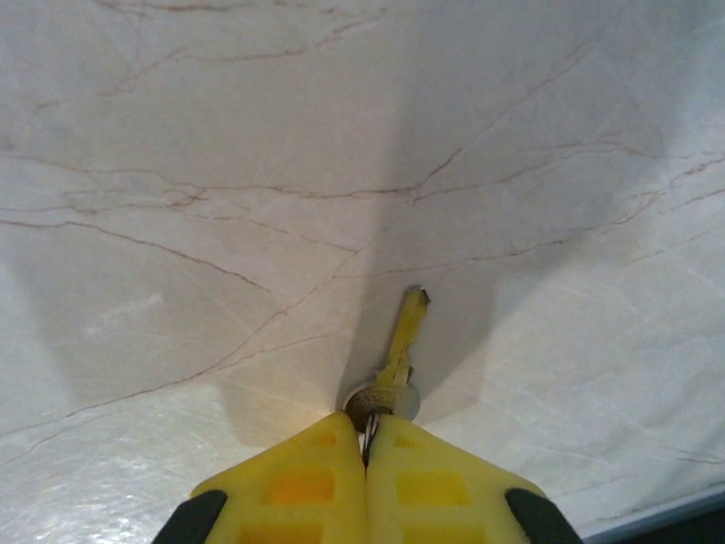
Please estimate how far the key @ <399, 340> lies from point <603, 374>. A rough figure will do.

Approx. 5 centimeters.

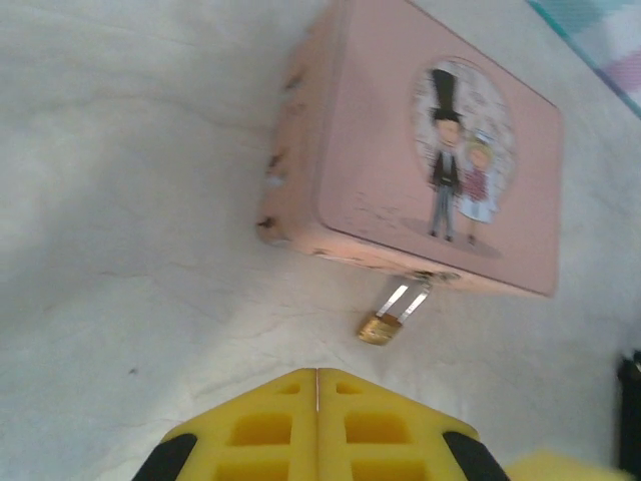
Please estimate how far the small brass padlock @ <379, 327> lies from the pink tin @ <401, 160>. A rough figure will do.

Approx. 13 centimeters.

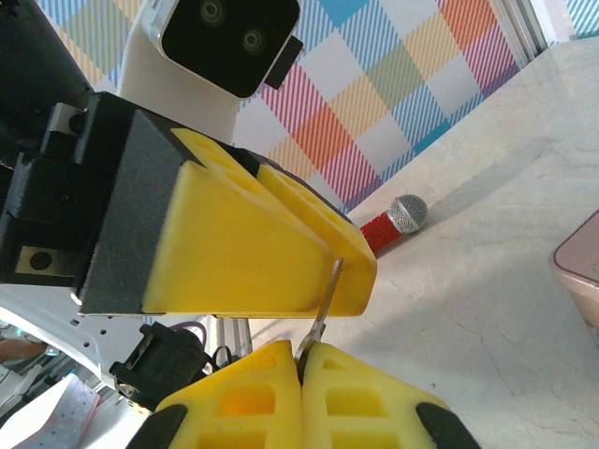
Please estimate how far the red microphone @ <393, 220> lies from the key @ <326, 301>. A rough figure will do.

Approx. 41 centimeters.

